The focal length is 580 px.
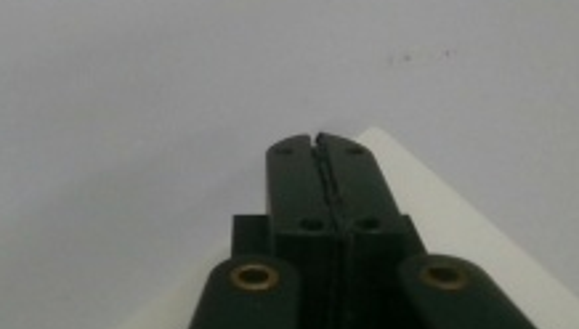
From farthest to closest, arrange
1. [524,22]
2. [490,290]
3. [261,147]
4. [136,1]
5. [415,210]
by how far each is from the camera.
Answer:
1. [524,22]
2. [136,1]
3. [261,147]
4. [415,210]
5. [490,290]

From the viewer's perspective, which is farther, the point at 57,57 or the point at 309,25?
the point at 309,25

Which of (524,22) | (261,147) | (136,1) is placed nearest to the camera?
(261,147)

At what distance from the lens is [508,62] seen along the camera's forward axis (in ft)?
0.646

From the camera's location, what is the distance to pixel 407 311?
0.071m

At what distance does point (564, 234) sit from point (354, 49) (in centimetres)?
8.3

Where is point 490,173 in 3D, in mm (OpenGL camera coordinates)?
(58, -3, -172)

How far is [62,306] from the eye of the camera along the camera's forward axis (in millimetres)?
130

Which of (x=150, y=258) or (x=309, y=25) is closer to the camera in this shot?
(x=150, y=258)

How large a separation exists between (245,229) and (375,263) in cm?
2.1

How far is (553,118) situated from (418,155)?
51 millimetres

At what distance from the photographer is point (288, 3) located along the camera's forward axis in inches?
7.63

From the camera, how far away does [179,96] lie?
0.166 metres

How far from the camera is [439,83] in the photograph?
0.612 feet

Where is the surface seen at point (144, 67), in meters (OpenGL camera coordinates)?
(-0.043, 0.029, -0.170)

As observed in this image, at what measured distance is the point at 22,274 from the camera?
0.433ft

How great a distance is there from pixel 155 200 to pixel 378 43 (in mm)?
91

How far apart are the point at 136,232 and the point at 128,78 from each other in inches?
1.95

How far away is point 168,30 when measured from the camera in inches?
7.02

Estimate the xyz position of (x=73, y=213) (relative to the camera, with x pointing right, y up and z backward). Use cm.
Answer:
(-5.4, -1.2, -14.2)

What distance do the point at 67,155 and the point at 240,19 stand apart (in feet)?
0.235

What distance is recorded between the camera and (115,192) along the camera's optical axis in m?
0.147

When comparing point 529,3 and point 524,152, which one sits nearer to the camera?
point 524,152
